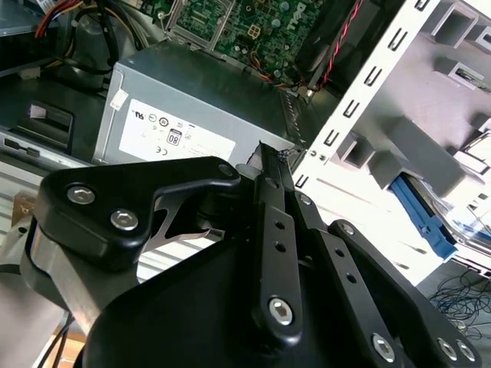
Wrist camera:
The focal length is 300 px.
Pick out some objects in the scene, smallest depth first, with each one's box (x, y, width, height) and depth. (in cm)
- gray metal power supply: [94, 42, 208, 123], 20.5 cm
- blue plastic bracket: [390, 177, 67, 85], 28.9 cm
- black cable bundle: [56, 2, 87, 73], 29.2 cm
- green circuit board: [137, 0, 190, 84], 30.3 cm
- black cable bundle: [38, 314, 36, 54], 49.8 cm
- black cable bundle: [430, 270, 61, 70], 174.2 cm

